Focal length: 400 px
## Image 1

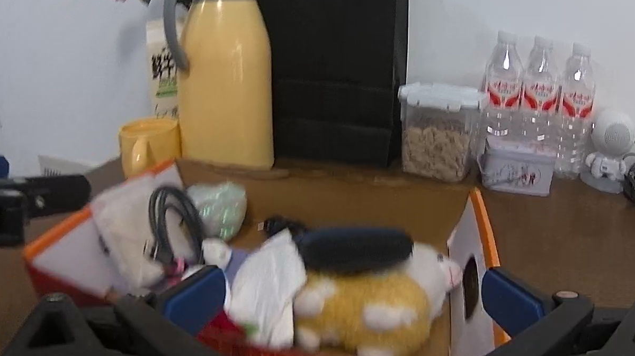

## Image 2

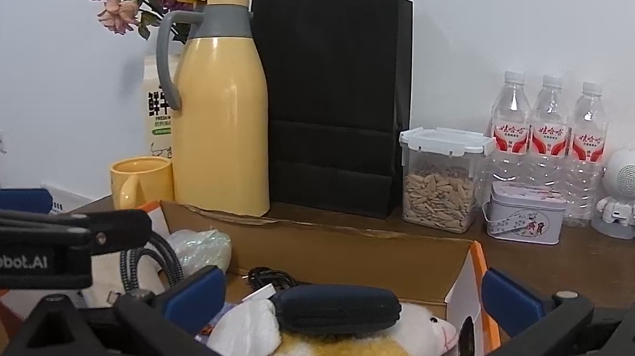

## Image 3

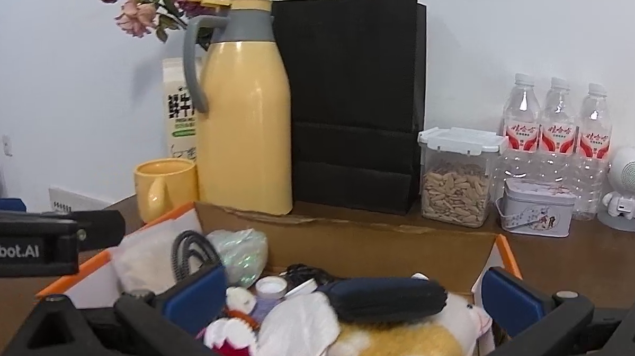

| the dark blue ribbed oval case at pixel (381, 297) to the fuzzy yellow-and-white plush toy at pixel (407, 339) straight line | 3.3 cm. |
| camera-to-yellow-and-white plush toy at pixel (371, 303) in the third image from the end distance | 23.5 cm. |
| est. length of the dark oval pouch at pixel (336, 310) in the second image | 7.4 cm. |
